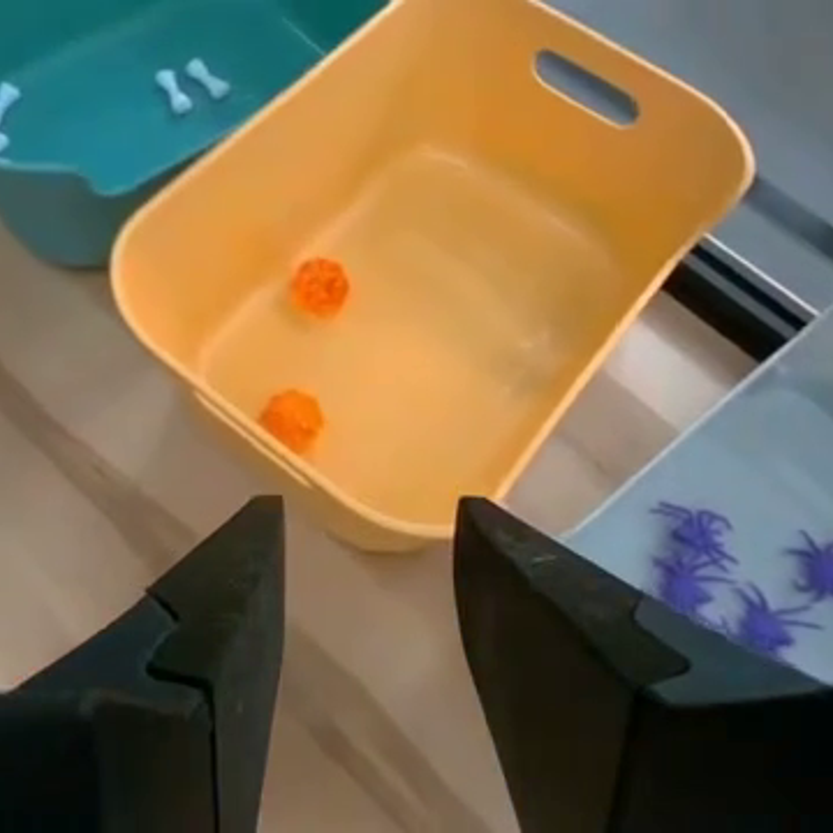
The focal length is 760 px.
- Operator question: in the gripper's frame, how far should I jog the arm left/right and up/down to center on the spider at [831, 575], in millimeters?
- 180 mm to the right and 97 mm down
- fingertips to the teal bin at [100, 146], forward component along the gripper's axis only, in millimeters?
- 266 mm
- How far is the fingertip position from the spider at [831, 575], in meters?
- 0.247 m
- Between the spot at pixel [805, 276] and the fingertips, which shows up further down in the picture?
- the fingertips
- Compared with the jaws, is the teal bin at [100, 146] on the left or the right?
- left
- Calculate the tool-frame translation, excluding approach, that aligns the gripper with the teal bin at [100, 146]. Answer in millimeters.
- 107 mm to the left and 48 mm up
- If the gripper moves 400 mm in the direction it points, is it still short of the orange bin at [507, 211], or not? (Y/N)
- N
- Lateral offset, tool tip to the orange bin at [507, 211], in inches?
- 3.0 in to the right
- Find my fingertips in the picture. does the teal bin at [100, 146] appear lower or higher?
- higher
